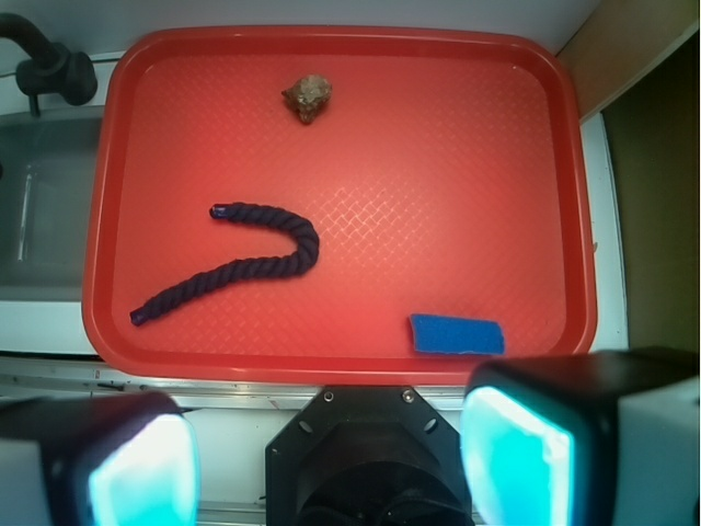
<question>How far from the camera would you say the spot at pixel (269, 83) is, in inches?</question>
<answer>It's 12 in away.</answer>
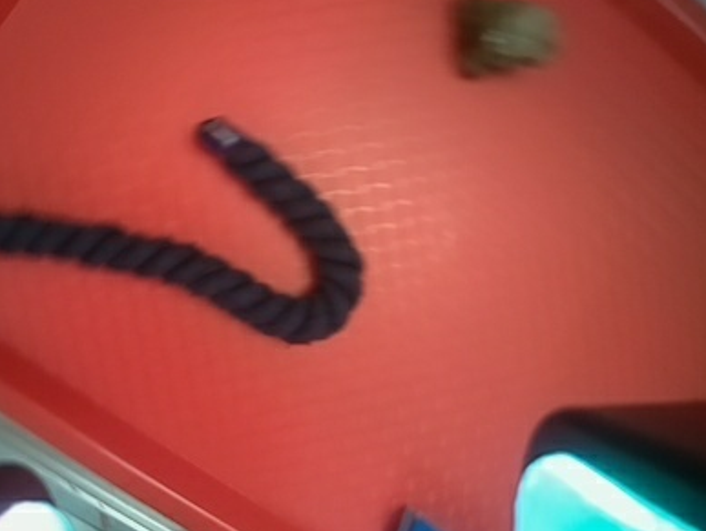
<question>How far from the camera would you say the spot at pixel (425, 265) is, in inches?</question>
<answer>It's 10 in away.</answer>
